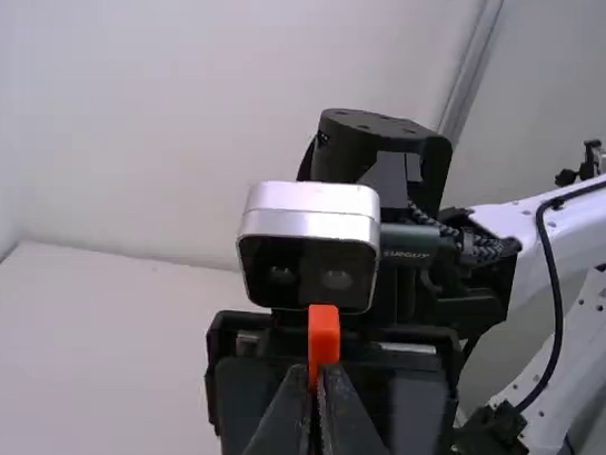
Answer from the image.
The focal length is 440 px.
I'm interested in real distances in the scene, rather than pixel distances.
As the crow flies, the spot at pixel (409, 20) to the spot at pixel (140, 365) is 0.740 metres.
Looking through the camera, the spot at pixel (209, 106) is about 0.811 metres away.
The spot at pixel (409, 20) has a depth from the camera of 0.778 metres.
